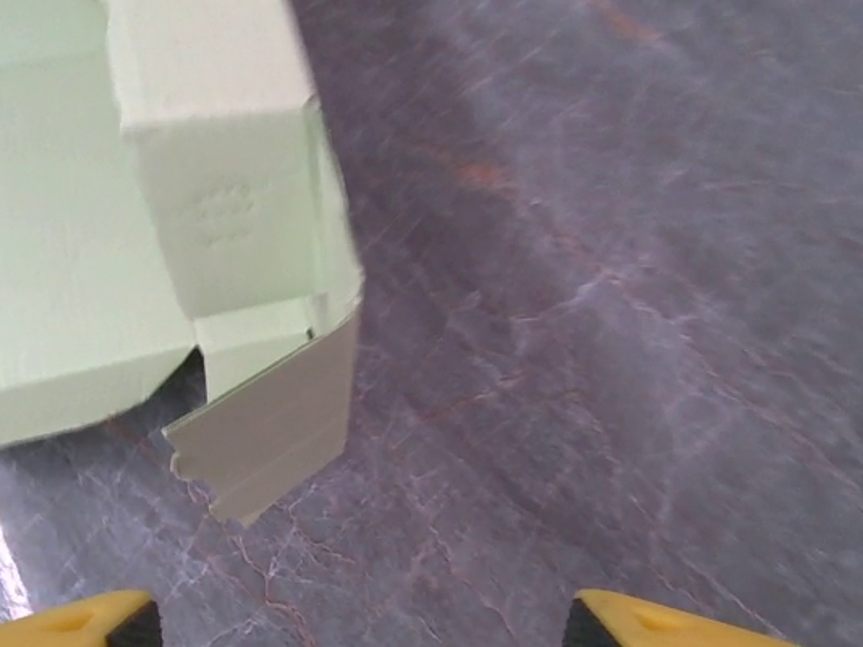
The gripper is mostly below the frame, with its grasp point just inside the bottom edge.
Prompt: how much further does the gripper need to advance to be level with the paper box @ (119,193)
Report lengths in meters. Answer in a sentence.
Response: Along the gripper's pointing direction, the paper box @ (119,193) lies ahead of the fingertips by 0.184 meters.

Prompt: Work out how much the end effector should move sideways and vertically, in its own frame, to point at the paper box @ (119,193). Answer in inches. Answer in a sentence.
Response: Aligning the claw with the paper box @ (119,193) in gripper coordinates takes 3.7 inches to the left and 1.2 inches up.

